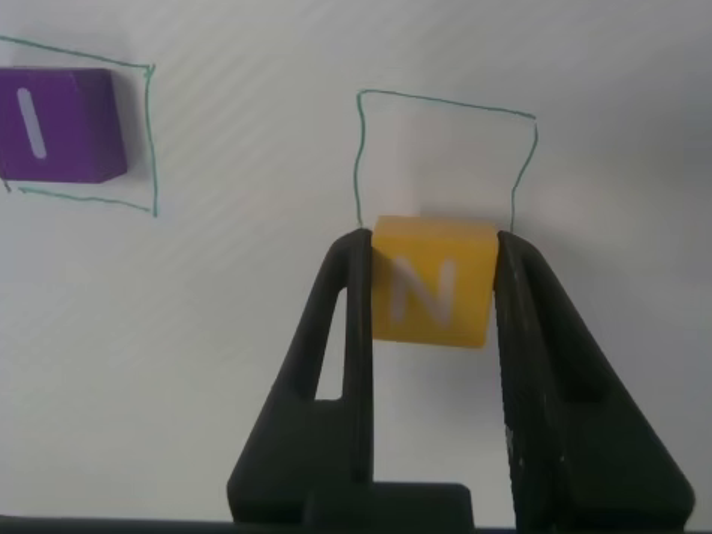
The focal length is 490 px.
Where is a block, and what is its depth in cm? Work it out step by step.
Pixel: (45, 106)
Edge pixels: (47, 68), (47, 181)
Size in pixels = 181 - 68 = 113 px
Actual size ≈ 3.0 cm
Depth = focal length × actual size / size in pixels = 490 × 3.0 / 113 = 13.0 cm
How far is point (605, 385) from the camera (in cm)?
8.4
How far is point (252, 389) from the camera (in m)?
0.177
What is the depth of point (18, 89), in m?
0.122
